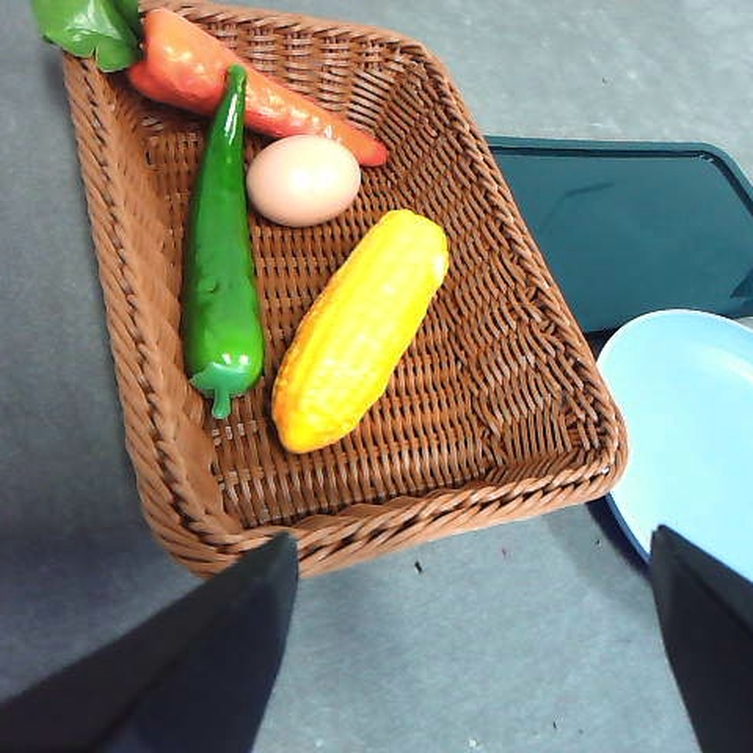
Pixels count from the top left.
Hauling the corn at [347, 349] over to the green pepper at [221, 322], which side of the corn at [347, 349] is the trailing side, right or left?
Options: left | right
right
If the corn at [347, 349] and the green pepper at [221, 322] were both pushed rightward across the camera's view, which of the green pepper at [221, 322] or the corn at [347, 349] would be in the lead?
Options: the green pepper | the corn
the corn
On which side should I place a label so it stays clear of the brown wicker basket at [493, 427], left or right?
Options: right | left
left
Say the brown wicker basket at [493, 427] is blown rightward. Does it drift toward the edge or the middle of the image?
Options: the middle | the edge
the edge
